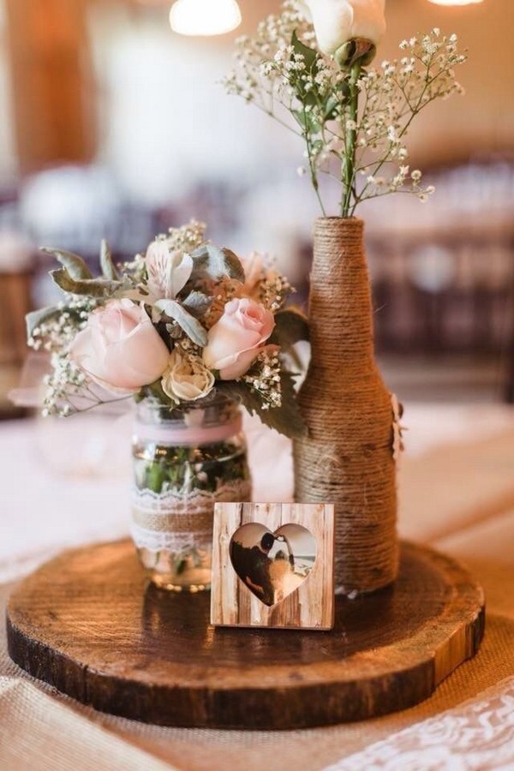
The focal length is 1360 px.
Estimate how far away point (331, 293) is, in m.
0.885
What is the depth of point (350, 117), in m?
0.858
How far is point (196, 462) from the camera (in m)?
0.888
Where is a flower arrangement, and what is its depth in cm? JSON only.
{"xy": [171, 331], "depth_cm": 84.8}
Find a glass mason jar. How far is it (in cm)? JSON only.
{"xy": [184, 486], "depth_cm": 88.5}
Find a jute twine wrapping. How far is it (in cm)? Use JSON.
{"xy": [348, 413], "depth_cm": 87.4}
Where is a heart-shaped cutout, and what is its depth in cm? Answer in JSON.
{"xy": [272, 559], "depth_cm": 83.6}
